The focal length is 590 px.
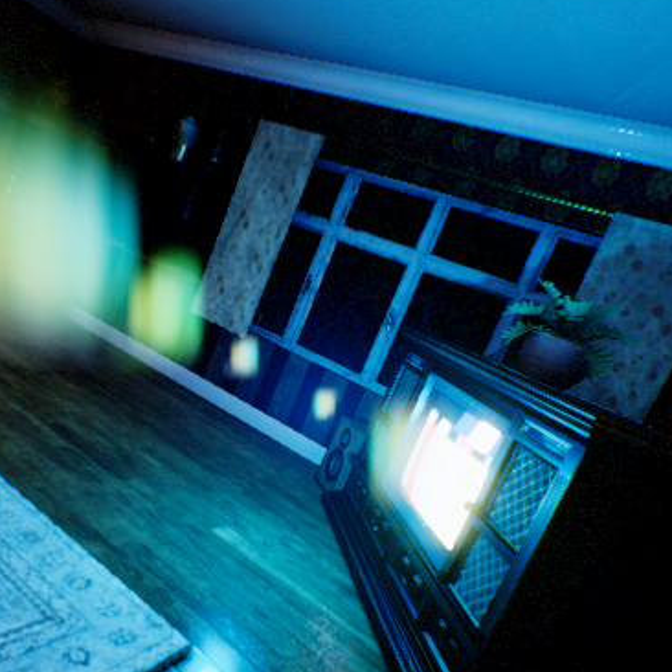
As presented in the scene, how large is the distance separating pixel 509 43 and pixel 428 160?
1209mm

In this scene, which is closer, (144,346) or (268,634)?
(268,634)

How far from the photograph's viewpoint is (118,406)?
4395 mm

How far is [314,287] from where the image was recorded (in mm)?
5399

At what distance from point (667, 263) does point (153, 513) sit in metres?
3.55

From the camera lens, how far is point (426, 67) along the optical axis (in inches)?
181

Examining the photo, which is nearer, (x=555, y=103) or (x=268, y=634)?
(x=268, y=634)

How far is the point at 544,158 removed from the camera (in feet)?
14.9

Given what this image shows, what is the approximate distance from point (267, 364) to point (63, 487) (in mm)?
2667

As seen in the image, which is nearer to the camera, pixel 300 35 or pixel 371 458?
pixel 371 458

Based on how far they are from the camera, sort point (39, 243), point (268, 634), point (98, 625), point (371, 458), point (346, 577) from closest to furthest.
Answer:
1. point (98, 625)
2. point (268, 634)
3. point (346, 577)
4. point (371, 458)
5. point (39, 243)

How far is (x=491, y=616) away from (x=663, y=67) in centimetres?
303

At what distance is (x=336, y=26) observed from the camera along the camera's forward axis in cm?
451

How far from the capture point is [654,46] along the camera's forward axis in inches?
130

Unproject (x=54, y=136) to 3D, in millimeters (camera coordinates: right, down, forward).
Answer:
(-3217, -2231, 6629)

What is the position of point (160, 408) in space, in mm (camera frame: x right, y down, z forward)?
(-1480, 620, 4774)

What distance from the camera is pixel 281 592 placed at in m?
2.78

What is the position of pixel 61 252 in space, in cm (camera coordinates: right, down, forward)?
(-313, -92, 652)

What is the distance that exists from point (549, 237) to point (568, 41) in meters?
1.39

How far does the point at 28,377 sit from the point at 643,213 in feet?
14.8

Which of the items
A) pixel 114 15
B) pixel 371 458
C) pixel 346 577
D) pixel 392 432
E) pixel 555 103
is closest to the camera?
pixel 346 577

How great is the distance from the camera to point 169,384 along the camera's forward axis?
5.60 metres

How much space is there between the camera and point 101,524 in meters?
2.69
